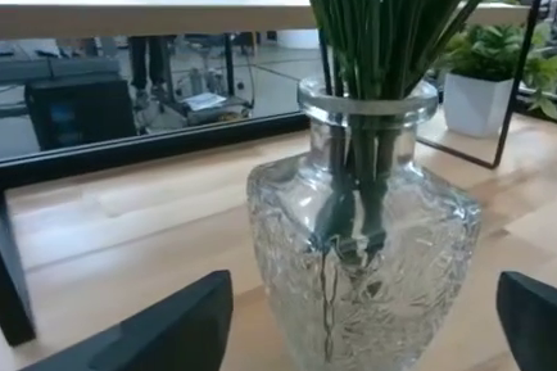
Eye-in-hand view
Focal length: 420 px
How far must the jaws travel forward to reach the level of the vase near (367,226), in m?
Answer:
Close to 0.020 meters.
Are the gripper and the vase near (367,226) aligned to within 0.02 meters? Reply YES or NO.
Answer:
YES
